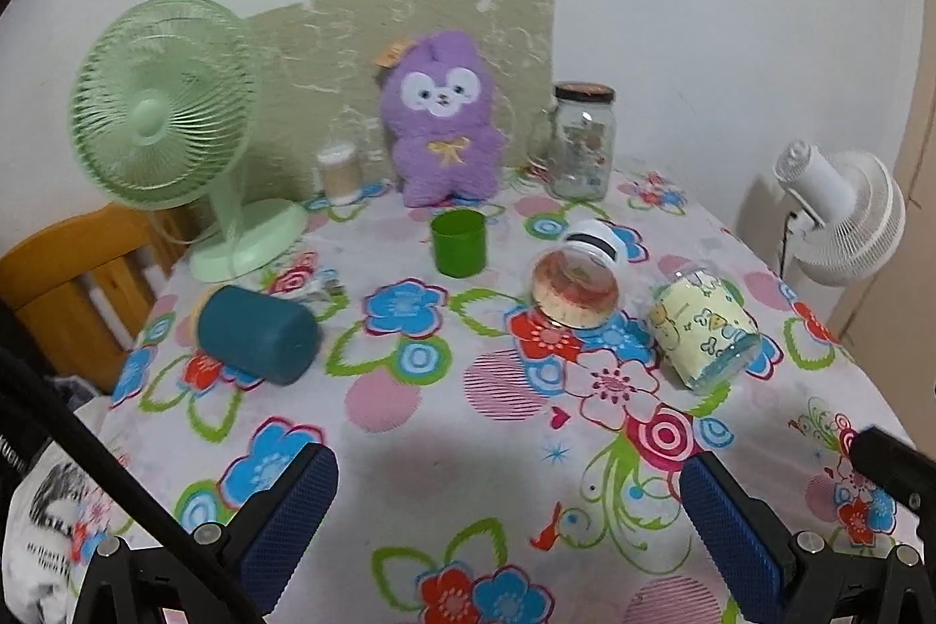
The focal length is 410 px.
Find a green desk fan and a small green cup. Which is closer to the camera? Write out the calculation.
Green desk fan: at (184, 139), depth ≈ 25.5 cm
Small green cup: at (459, 232), depth ≈ 38.3 cm
Comparison: 25.5 < 38.3
Answer: green desk fan
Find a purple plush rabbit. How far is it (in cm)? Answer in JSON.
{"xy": [437, 96], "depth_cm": 41.7}
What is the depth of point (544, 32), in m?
0.46
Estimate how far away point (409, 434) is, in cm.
25.5
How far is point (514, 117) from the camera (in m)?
0.53
